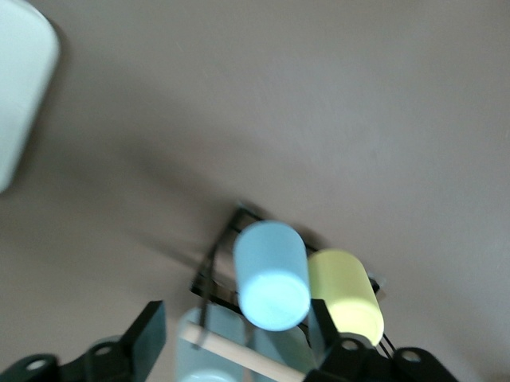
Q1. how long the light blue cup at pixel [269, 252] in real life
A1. roughly 3.9in

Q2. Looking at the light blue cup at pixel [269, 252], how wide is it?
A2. roughly 2.4in

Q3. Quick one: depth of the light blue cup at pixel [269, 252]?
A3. roughly 10.6in

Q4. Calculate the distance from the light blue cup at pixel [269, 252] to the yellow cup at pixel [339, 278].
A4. roughly 3.0in

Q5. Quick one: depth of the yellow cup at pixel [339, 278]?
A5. roughly 11.4in

